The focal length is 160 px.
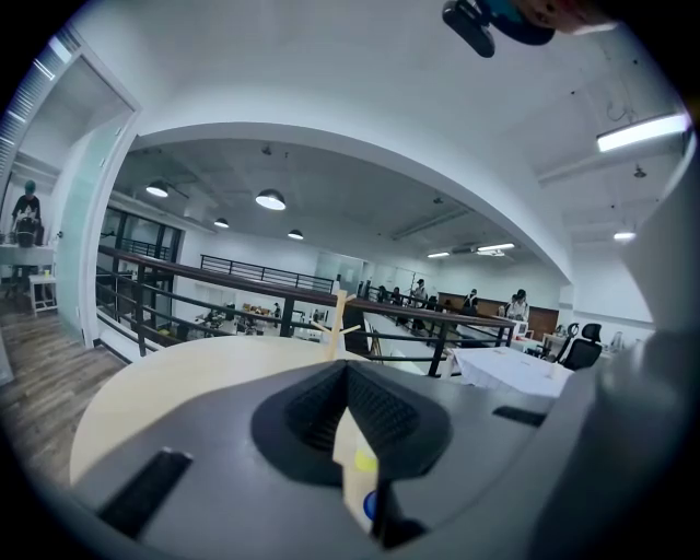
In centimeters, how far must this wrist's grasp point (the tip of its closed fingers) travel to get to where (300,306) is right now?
745.7

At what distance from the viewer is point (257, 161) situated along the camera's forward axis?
9.373 feet

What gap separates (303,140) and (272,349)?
1.485 metres

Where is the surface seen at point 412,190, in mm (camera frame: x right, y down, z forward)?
(1452, -2041, 3382)

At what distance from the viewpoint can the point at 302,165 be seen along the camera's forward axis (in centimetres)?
301.7

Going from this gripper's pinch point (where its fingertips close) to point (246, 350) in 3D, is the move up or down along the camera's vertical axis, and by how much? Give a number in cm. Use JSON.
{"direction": "down", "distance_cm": 24.1}

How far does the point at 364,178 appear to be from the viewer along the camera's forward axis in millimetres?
3276

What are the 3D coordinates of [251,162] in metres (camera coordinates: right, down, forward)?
(-2.173, -2.598, 2.874)

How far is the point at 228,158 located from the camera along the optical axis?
8.671 ft

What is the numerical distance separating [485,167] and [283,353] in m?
2.494

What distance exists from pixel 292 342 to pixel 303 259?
5.256 m

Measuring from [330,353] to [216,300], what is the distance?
815.2cm

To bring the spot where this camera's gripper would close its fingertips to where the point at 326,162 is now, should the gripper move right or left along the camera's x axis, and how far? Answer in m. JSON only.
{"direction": "left", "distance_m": 0.467}

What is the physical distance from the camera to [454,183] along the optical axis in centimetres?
121.2

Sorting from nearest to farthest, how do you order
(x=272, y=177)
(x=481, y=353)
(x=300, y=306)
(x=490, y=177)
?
1. (x=481, y=353)
2. (x=490, y=177)
3. (x=272, y=177)
4. (x=300, y=306)

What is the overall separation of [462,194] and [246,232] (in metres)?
6.232

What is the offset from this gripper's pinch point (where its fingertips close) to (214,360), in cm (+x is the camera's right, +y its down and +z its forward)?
(-48.3, 23.3, 34.4)

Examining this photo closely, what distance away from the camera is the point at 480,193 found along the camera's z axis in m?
1.274

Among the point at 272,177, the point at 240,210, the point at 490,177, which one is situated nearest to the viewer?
the point at 490,177

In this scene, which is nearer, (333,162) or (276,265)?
(333,162)

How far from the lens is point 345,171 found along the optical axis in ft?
10.151

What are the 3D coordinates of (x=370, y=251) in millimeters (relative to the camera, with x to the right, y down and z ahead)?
(761, -1055, 5960)

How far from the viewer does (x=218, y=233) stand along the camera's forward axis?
16.631 feet

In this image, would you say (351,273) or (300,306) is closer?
(351,273)

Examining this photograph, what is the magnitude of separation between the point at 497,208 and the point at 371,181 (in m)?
2.683

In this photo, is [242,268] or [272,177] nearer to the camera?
[272,177]

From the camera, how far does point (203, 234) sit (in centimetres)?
494.5
